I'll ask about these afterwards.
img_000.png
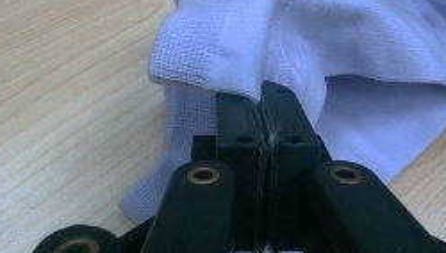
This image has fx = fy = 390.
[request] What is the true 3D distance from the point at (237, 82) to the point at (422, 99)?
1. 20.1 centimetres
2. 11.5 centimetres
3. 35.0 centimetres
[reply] 2. 11.5 centimetres
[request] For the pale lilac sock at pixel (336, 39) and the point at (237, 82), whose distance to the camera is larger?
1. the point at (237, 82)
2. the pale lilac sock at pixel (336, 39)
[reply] 2. the pale lilac sock at pixel (336, 39)
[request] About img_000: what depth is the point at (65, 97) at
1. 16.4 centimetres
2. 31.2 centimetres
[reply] 1. 16.4 centimetres
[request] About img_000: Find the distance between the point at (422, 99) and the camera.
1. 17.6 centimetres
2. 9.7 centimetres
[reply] 1. 17.6 centimetres
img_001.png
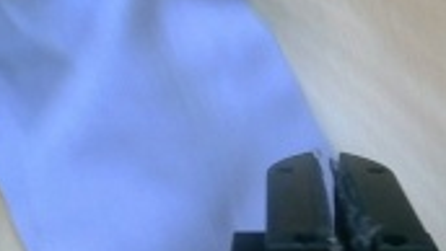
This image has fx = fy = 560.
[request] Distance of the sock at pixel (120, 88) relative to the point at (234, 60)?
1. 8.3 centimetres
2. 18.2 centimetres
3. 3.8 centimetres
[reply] 3. 3.8 centimetres
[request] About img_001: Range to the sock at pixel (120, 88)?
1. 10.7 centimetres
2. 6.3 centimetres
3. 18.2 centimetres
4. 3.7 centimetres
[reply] 3. 18.2 centimetres
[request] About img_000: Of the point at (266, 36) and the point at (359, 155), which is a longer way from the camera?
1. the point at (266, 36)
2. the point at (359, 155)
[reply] 2. the point at (359, 155)
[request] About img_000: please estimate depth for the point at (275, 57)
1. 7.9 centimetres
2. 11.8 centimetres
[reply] 2. 11.8 centimetres
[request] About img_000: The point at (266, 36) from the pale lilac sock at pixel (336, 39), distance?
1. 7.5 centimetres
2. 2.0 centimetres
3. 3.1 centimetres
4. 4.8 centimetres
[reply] 3. 3.1 centimetres
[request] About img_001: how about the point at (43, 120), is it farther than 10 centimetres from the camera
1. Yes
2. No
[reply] 1. Yes
